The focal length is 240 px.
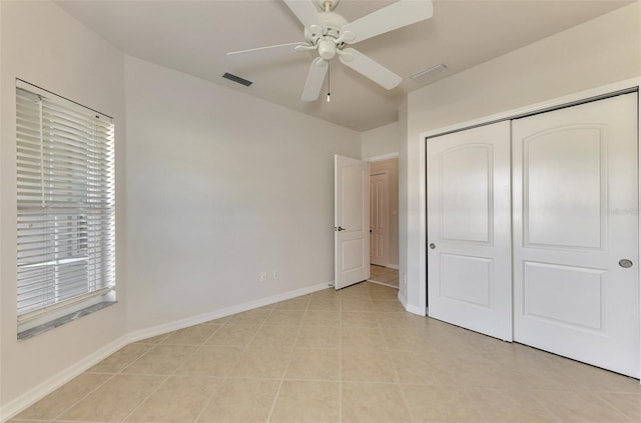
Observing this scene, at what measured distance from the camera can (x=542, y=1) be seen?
167cm

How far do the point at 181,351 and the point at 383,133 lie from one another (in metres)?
3.93

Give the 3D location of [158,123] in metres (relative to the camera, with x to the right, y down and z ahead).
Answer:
(-1.60, -0.87, 2.40)

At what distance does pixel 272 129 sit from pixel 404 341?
2882 millimetres

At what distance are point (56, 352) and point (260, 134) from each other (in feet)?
8.74

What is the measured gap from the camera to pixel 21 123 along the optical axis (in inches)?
60.6

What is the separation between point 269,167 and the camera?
3.20 meters

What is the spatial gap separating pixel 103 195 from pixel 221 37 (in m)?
1.67

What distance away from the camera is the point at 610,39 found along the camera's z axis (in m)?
1.78

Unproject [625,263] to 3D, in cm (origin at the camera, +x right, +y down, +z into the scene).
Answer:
(222, 38, 176)

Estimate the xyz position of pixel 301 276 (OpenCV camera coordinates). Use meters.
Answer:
(-0.27, 0.95, 3.54)

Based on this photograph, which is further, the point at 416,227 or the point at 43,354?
the point at 416,227

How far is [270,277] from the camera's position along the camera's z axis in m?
3.21

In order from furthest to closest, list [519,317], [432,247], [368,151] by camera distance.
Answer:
1. [368,151]
2. [432,247]
3. [519,317]

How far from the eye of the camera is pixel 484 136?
2395mm

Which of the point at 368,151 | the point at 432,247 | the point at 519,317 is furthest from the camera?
the point at 368,151

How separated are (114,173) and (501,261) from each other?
363 centimetres

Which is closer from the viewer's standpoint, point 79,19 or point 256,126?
point 79,19

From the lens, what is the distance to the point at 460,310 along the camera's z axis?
8.39 feet

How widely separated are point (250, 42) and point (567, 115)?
2685 mm

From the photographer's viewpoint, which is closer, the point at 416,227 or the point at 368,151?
the point at 416,227

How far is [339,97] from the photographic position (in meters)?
3.03

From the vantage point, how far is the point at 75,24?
1.83 meters
